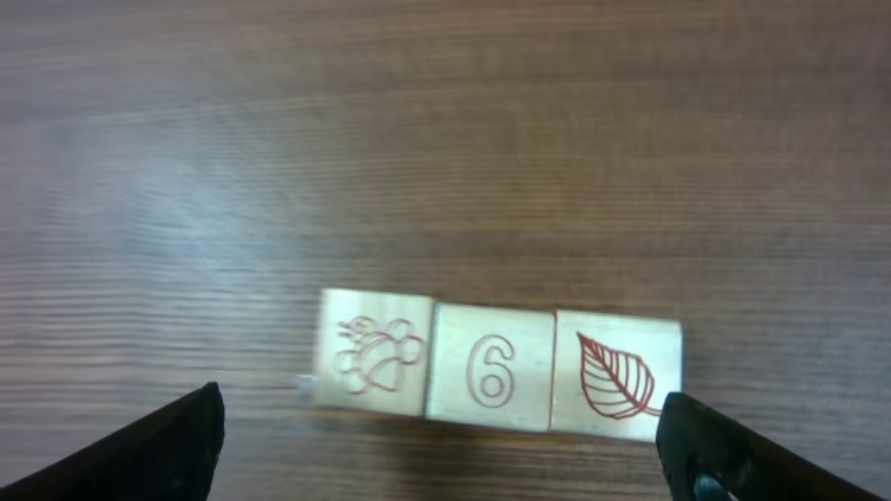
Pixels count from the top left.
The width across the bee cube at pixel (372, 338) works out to 0.029 meters.
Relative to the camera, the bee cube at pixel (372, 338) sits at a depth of 0.116 meters.
